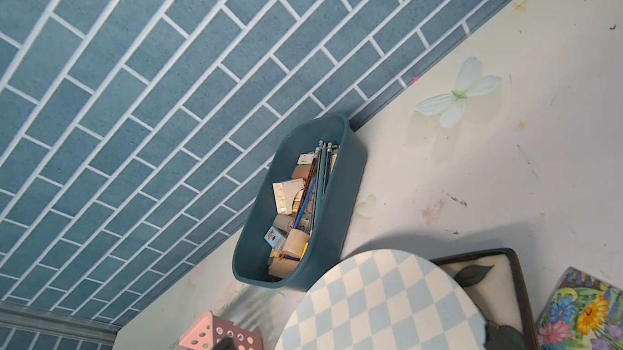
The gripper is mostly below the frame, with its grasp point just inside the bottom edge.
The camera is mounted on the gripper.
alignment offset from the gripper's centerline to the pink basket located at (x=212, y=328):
left 17.2cm; down 23.0cm
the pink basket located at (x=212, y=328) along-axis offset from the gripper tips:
18.5cm
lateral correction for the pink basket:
left
